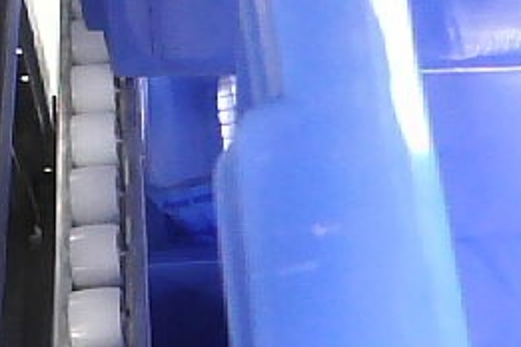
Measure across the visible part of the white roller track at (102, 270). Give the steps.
Physical size ~ 2.5 cm
Endpoints: (67, 271), (123, 270)
Apparent size = sqrt((123 - 67)**2 + (271 - 270)**2) = 56 px
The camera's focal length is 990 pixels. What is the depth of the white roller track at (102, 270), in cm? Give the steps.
Depth = focal length * physical size / apparent size = 990 * 2.5 / 56 = 44.2 cm
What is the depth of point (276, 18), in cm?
11.2
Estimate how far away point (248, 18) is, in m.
0.12
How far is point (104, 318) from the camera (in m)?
0.44
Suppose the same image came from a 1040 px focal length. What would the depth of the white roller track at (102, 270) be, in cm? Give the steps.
Depth = focal length * physical size / apparent size = 1040 * 2.5 / 56 = 46.4 cm
